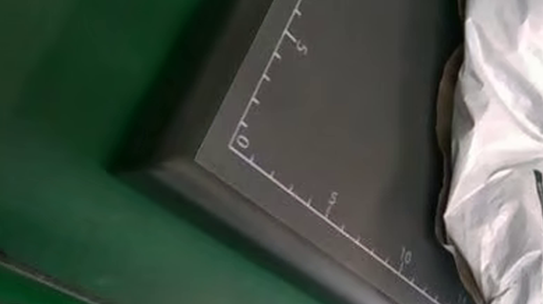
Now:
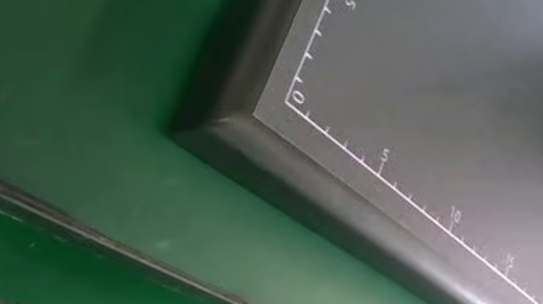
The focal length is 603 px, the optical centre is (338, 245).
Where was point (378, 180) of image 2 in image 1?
[325, 222]
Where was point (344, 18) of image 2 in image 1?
[294, 65]
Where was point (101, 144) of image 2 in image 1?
[41, 182]
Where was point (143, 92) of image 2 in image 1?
[87, 131]
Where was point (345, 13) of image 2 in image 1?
[296, 58]
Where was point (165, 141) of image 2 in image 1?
[109, 178]
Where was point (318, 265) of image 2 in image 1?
[267, 301]
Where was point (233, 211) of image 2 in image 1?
[179, 248]
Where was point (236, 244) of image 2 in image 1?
[181, 281]
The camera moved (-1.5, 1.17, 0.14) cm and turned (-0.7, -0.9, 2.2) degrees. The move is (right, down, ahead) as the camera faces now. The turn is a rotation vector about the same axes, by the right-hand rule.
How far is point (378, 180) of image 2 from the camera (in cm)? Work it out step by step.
Match in image 1: (325, 222)
Lens distortion: small
With the camera's turn undone = (325, 222) rotated by (0.7, 0.9, -2.2) degrees = (333, 215)
Disparity in x = 333 - 378 = -45 px
Pixels from centre = 333 - 338 = -5 px
Depth = (focal length * move right - pixels from centre * move ahead) / disparity = (603 * (-1.5) - (-5) * 0.14) / (-45) = (-904.5 - (-0.7)) / (-45) = -903.8 / (-45) = 20.1 cm
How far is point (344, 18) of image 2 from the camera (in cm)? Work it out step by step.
Match in image 1: (294, 65)
Lens distortion: small
With the camera's turn undone = (294, 65) rotated by (0.7, 0.9, -2.2) degrees = (296, 59)
Disparity in x = 296 - 344 = -48 px
Pixels from centre = 296 - 338 = -42 px
Depth = (focal length * move right - pixels from centre * move ahead) / disparity = (603 * (-1.5) - (-42) * 0.14) / (-48) = (-904.5 - (-5.88)) / (-48) = -898.62 / (-48) = 18.7 cm
